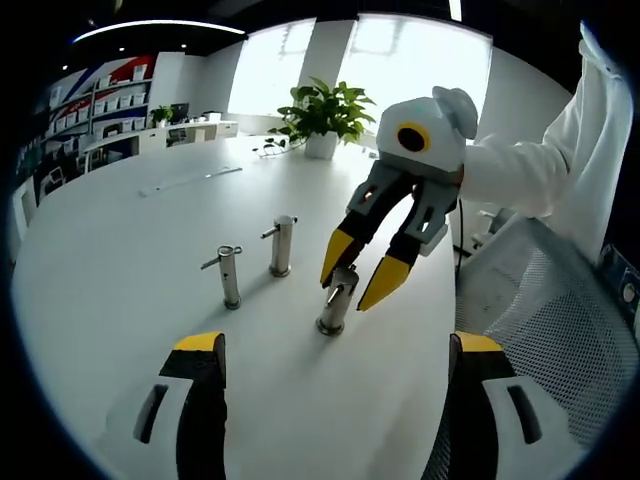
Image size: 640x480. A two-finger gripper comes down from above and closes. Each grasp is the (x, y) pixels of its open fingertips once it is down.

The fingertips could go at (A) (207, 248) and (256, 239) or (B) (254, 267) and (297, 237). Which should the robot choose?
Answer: B

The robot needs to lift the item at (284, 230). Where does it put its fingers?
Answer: [[249, 252], [297, 243]]

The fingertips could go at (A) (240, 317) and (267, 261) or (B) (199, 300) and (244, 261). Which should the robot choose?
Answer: B

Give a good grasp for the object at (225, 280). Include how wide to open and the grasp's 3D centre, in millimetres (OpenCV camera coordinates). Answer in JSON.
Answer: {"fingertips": [[212, 271], [241, 291]], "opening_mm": 36, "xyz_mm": [-90, 32, 160]}

